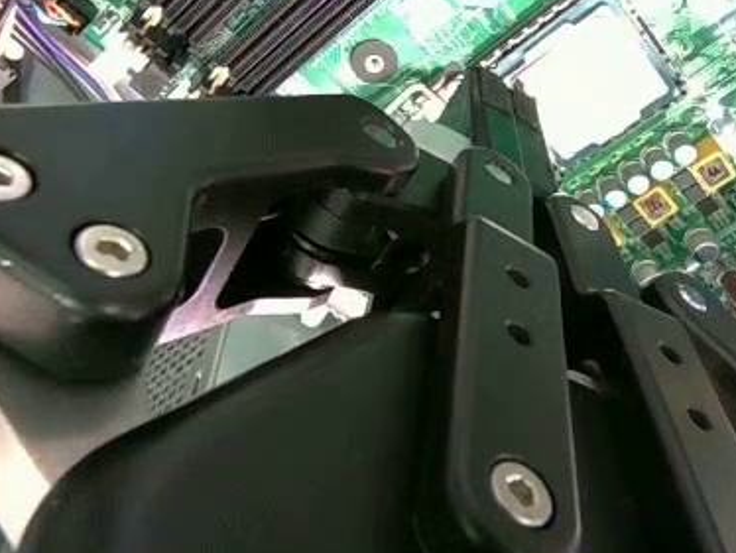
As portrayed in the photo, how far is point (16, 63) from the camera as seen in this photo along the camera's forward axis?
0.21 m

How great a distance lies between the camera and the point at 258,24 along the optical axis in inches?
7.43

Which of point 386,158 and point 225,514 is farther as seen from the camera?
point 386,158

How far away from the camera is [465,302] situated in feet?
0.29

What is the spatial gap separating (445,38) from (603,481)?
0.14 metres

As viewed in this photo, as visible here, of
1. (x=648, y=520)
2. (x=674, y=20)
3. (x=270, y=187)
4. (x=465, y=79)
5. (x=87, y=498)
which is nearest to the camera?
(x=87, y=498)

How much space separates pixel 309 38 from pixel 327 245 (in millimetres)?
92

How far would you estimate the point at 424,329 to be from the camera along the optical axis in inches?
3.64

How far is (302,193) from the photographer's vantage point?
0.367 feet

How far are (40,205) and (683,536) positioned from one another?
0.233 ft

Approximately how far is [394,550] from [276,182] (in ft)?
0.17

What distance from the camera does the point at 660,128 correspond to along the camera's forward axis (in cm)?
20.7

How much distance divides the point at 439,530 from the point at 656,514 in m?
0.03

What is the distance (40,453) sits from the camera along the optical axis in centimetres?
7.2

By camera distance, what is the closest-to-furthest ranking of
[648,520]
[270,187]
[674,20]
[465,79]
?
1. [648,520]
2. [270,187]
3. [465,79]
4. [674,20]

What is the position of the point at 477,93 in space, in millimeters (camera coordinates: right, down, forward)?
(23, -38, 159)

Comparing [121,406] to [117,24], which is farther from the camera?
[117,24]

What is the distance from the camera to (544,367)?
3.36 inches

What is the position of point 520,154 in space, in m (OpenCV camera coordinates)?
(0.029, -0.023, 0.147)

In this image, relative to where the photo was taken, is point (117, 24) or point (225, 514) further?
point (117, 24)

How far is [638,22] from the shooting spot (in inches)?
7.26

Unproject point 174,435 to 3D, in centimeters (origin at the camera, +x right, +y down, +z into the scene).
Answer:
(-1.6, 1.3, 6.7)

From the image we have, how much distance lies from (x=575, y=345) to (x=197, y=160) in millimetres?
59
